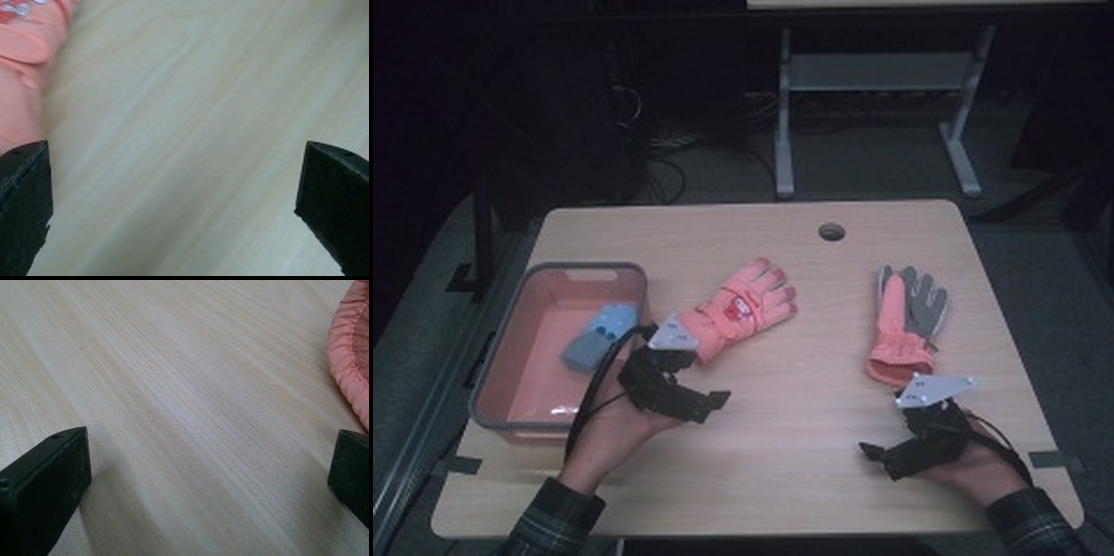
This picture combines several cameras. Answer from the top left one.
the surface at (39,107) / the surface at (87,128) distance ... 3.4 cm
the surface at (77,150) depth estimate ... 18.5 cm
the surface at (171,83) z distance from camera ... 21.4 cm
